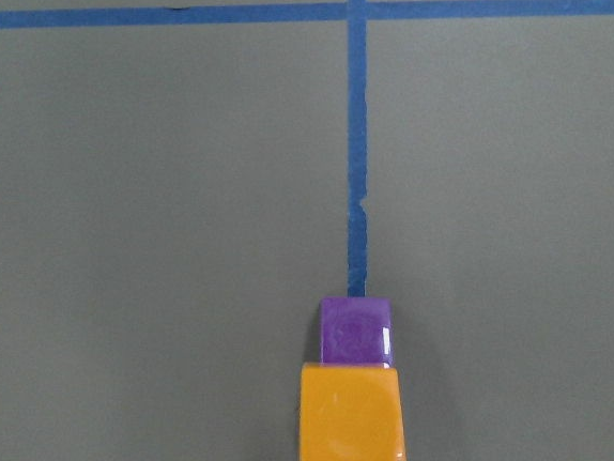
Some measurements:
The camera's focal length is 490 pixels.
**At what distance from the camera does the orange block @ <352, 427> appear?**
176 mm

**What distance separates the point at <564, 292> from the camera?**
241 mm

**Please tell me the depth of the point at <311, 93> as seen from the camera.**
260 mm

